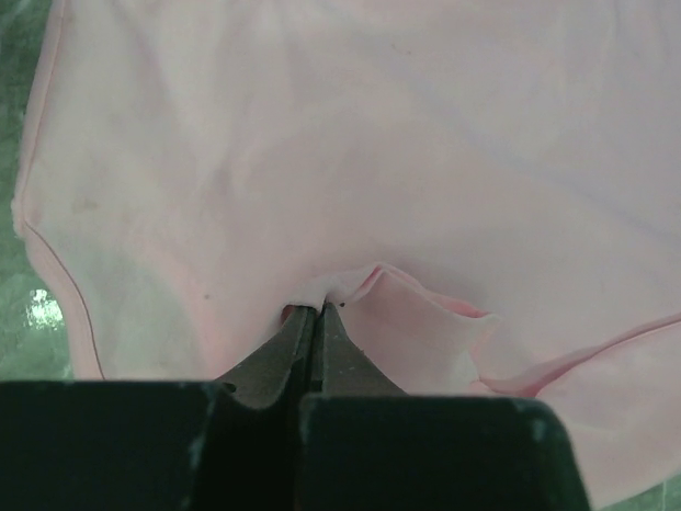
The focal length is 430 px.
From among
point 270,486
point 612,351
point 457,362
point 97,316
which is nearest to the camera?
point 270,486

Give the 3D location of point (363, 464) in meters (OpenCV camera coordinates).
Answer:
(0.002, 0.015, 0.030)

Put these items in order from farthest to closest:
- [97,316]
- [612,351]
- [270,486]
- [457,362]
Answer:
[612,351] > [457,362] > [97,316] > [270,486]

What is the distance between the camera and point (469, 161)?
10.32 inches

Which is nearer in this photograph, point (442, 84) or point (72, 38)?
point (72, 38)

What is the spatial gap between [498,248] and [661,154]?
5.61 inches

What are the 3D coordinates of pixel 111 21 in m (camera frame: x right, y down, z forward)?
(-0.122, -0.125, 0.227)

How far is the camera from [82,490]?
29 millimetres

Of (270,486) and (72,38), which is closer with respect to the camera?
(270,486)

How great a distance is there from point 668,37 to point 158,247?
14.38 inches

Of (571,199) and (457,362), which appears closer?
(457,362)

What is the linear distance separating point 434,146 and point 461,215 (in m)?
0.044

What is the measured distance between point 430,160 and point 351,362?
191mm

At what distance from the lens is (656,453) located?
0.267 meters

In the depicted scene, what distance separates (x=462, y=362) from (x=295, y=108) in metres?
0.175

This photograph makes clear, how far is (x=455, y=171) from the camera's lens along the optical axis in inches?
10.22

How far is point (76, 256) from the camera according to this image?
21.3 cm

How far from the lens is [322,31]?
0.250 m

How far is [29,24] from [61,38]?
16 mm

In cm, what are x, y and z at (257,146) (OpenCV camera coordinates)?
(-4.6, -6.0, 23.7)

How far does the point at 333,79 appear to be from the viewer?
0.817 feet

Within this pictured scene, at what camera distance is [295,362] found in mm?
91

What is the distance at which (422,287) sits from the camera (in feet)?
0.800
